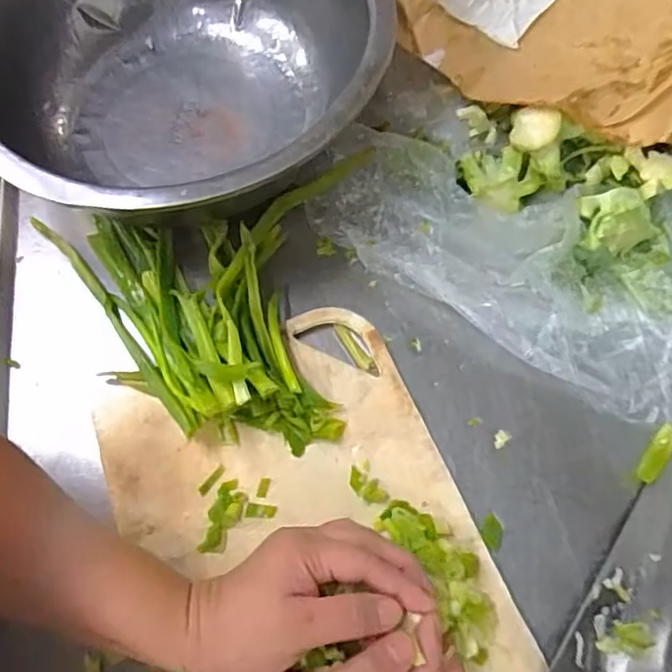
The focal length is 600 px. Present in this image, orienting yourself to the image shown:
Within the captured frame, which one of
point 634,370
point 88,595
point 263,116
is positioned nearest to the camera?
point 88,595

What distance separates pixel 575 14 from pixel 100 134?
0.44 metres

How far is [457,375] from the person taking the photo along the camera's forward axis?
47.8cm

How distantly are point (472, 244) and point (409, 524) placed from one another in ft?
0.71

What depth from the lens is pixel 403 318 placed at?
496mm

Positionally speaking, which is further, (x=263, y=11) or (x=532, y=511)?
(x=263, y=11)

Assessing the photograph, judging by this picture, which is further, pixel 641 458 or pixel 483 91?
pixel 483 91

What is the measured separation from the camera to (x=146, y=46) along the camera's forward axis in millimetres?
582

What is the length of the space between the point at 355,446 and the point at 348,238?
0.17 meters

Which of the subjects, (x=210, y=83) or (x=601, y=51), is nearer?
(x=601, y=51)

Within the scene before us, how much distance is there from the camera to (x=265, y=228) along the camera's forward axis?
503 mm

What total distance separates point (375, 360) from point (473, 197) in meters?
0.15

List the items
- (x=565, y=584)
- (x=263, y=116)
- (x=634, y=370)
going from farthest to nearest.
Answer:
(x=263, y=116) → (x=634, y=370) → (x=565, y=584)

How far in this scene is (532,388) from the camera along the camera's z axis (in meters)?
0.47

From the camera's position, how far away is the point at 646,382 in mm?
473

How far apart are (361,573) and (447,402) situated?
0.520 feet

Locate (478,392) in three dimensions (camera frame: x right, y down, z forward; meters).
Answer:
(0.104, 0.040, 0.473)

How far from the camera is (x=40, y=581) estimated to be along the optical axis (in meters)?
0.32

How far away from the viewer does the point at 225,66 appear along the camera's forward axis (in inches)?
23.13

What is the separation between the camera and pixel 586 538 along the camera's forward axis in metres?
0.44

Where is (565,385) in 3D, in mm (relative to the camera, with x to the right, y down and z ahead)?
(166, 34, 472)

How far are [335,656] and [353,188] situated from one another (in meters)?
0.34

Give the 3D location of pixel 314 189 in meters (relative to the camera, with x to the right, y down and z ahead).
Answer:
(-0.020, -0.129, 0.520)
